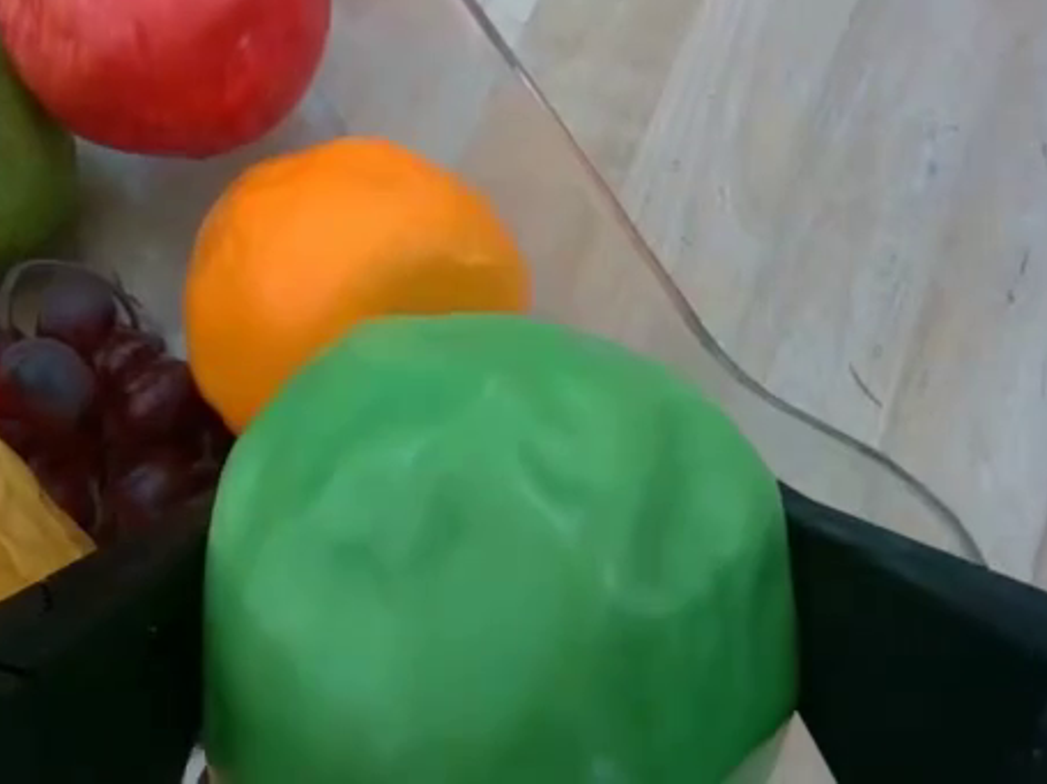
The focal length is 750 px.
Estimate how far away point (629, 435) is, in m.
0.077
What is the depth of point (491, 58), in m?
0.228
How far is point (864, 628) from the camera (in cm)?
7.7
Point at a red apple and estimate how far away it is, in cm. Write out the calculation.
Position in the image: (164, 44)
Edges: (12, 56), (321, 56)
Apparent size = 321 - 12 = 309 px
Actual size ≈ 6.2 cm
Distance = focal length · actual size / apparent size = 750 · 6.2 / 309 = 15.0 cm
